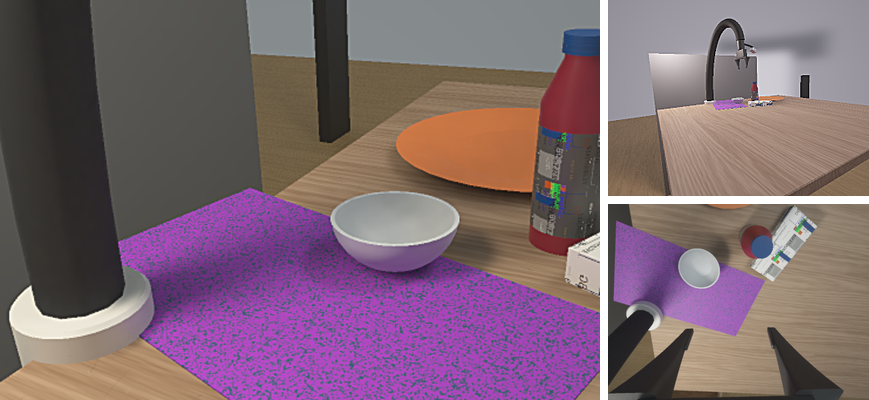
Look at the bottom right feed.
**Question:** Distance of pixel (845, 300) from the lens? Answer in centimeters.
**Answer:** 43.6

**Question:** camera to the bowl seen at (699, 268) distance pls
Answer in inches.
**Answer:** 14.4

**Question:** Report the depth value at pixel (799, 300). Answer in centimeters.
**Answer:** 42.9

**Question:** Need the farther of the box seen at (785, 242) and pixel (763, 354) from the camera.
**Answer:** pixel (763, 354)

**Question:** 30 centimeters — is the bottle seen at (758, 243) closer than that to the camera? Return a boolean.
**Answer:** true

